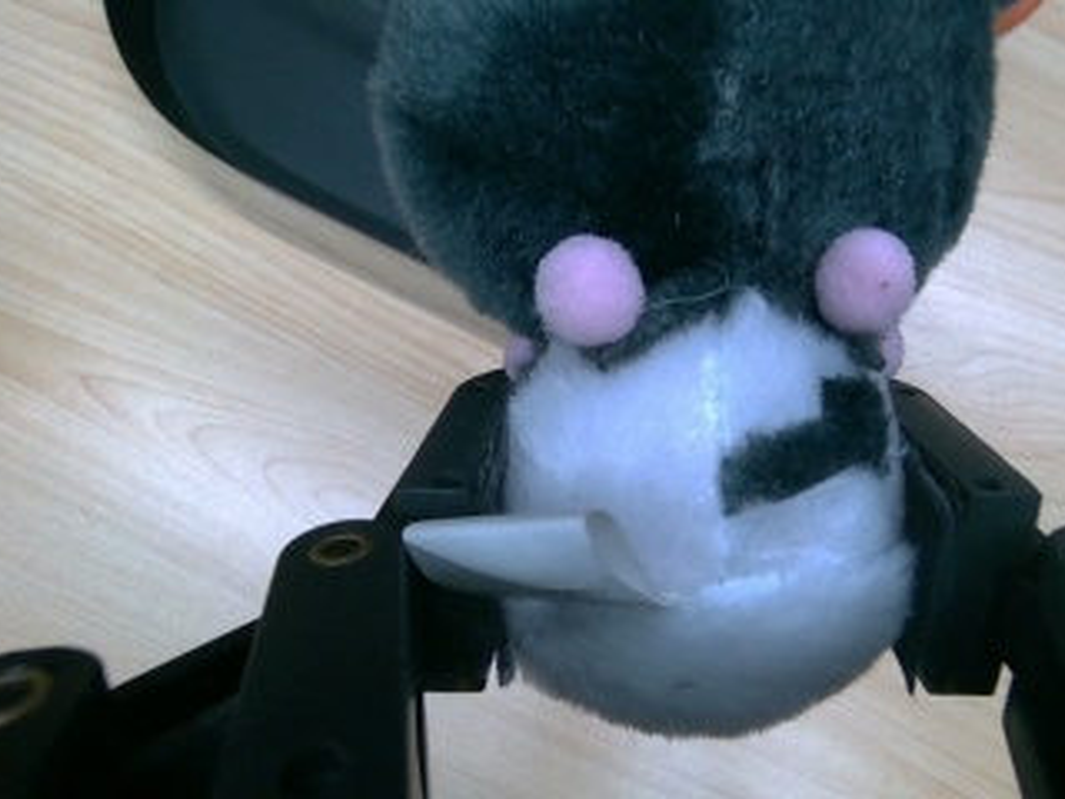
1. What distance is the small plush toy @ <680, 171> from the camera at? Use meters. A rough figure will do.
0.07 m
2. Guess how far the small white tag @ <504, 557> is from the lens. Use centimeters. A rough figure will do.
7 cm
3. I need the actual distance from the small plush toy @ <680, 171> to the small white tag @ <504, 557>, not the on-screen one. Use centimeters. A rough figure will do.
4 cm
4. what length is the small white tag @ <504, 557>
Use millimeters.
24 mm
